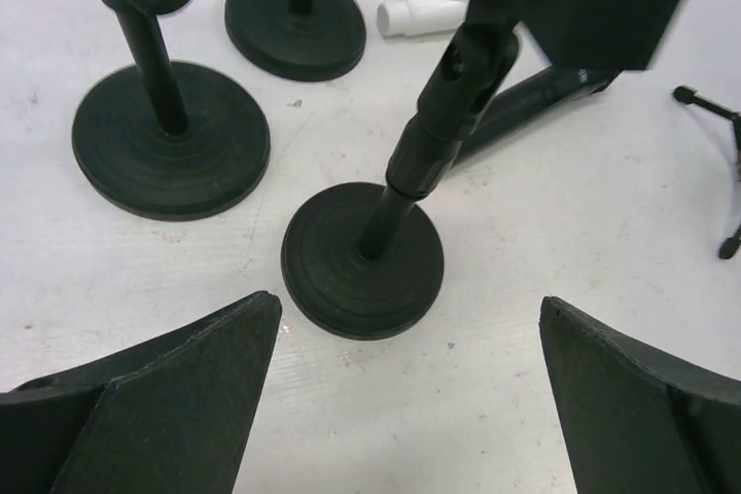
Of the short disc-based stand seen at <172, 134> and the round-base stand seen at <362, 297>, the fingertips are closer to the round-base stand.
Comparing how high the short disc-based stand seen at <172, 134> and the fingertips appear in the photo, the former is higher.
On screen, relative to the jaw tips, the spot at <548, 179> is higher.
